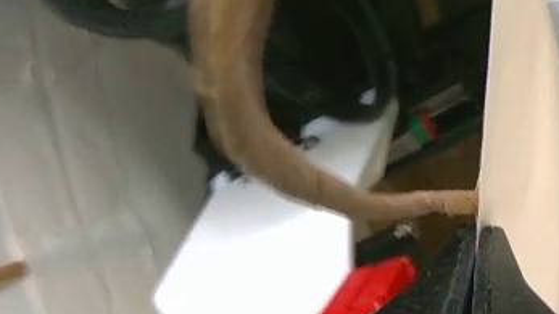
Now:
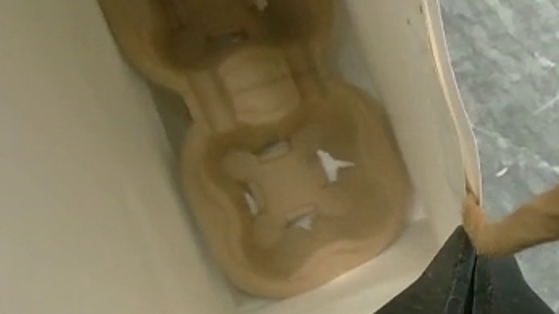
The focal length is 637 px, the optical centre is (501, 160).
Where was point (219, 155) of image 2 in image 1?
hidden
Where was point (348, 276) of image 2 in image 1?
hidden
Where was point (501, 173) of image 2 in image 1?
out of view
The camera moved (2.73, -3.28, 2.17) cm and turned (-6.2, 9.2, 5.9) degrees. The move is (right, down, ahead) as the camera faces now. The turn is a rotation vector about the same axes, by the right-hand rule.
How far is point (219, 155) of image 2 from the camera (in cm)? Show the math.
Match in image 1: hidden, so can't triangulate
Estimated depth ≈ 31.1 cm
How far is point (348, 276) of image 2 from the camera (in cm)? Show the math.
Match in image 1: hidden, so can't triangulate
Estimated depth ≈ 32.7 cm
